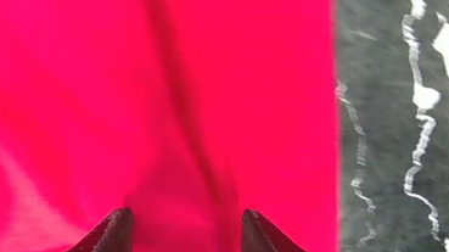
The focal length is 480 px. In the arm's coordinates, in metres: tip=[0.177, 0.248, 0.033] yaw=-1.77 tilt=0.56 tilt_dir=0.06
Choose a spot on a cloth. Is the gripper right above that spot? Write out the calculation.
Cloth: at (48, 46)
Going straight down, the gripper lands at: (193, 200)
Gap right in the image ~ -0.046 m
Gap up in the image ~ 0.052 m
Image right, in the arm's axes = (cos(yaw), sin(yaw)) = (cos(-1.77), sin(-1.77)) = (-0.198, -0.980)
Image up, in the arm's axes = (-sin(yaw), cos(yaw)) = (0.980, -0.198)
Move = gap right * image right + gap up * image up = -0.046 * (-0.198, -0.980) + 0.052 * (0.980, -0.198) = (0.060, 0.035) m
Goal = tip + move = (0.177, 0.248) + (0.060, 0.035) = (0.237, 0.283) m
Distance to move = sqrt(0.060**2 + 0.035**2) = 0.069 m
Lined up (within 0.02 m)? 0.069 >= 0.02, so no
